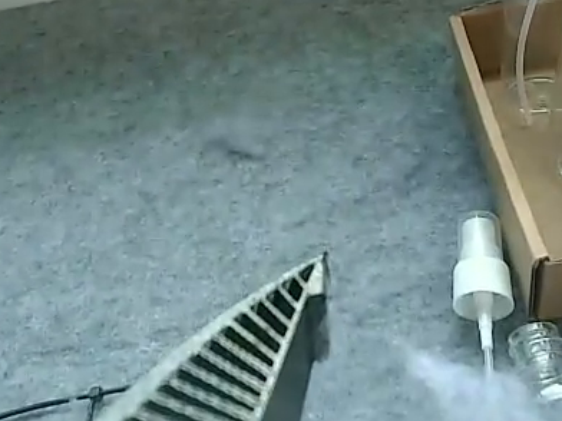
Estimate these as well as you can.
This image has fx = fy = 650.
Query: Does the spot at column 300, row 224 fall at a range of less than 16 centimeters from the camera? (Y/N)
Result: N.
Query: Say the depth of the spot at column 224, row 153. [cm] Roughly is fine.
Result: 34
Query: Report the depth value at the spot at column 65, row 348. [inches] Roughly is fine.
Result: 11
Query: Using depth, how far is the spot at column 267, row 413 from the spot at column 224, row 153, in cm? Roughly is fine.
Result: 25
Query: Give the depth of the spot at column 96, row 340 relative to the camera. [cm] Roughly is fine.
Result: 29
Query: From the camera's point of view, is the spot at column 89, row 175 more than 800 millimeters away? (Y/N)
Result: N.
